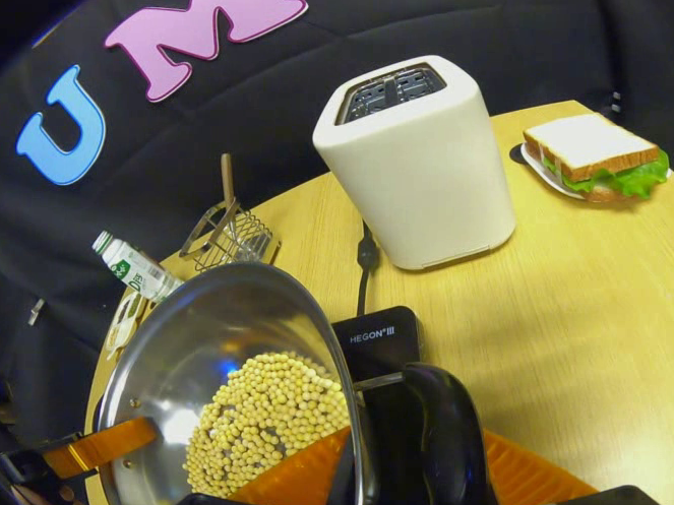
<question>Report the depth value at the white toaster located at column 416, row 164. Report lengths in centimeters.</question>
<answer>approximately 21.7 cm</answer>
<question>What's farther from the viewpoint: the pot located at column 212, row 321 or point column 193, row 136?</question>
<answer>point column 193, row 136</answer>
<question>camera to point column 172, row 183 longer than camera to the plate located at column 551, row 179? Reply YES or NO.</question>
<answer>YES</answer>
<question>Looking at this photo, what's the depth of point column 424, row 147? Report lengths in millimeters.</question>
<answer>approximately 206 mm</answer>
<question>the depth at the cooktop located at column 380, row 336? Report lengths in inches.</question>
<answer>approximately 8.7 in</answer>
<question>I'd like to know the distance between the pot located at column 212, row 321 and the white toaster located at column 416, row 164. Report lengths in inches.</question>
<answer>approximately 8.3 in</answer>
